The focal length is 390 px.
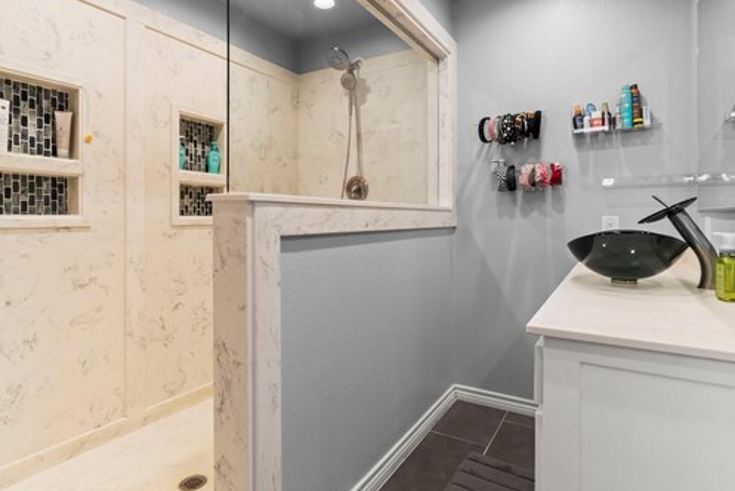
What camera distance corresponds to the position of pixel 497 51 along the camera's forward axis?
2.35 m

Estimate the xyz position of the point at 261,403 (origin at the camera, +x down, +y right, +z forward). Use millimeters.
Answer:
(440, -296, 1110)

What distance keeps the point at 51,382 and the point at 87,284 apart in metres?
0.49

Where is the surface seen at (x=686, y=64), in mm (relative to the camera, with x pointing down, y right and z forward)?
(-918, 1620, 1906)

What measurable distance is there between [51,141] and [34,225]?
1.46 ft

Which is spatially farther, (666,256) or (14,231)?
(14,231)

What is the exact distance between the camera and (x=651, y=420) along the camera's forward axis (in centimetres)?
80

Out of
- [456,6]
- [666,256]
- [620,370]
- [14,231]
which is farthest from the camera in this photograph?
[456,6]

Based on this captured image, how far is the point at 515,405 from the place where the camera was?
2.36m

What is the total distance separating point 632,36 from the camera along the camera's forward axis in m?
2.01

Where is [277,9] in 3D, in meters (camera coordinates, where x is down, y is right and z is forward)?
(-0.88, -0.33, 1.43)

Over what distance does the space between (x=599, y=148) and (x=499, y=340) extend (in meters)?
1.26

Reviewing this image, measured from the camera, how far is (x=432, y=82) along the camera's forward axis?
238cm

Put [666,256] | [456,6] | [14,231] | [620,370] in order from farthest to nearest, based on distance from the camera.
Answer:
1. [456,6]
2. [14,231]
3. [666,256]
4. [620,370]

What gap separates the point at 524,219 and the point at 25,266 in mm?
2596

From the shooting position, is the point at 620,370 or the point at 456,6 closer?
the point at 620,370

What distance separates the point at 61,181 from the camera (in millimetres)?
2044

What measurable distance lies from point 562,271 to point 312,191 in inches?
62.5

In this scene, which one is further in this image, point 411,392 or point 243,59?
point 411,392

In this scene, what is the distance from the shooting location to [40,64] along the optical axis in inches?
73.7

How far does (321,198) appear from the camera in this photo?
1336 millimetres

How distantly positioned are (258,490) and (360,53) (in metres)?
1.77

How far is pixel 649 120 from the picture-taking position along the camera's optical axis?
195 centimetres
